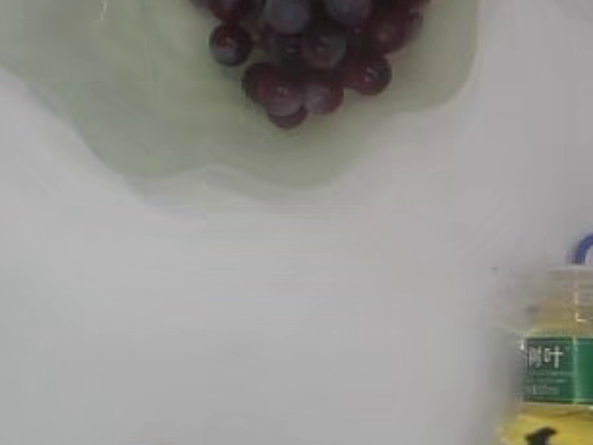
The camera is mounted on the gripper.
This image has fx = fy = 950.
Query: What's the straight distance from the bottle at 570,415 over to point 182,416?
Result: Approximately 16.9 centimeters
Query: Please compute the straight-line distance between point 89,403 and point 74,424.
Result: Approximately 1.1 centimeters
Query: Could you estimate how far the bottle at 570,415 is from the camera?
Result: Approximately 38.5 centimeters
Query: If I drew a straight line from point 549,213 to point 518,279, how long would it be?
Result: Approximately 3.5 centimeters
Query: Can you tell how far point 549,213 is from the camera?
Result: Approximately 44.7 centimeters
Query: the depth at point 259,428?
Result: Approximately 42.5 centimeters
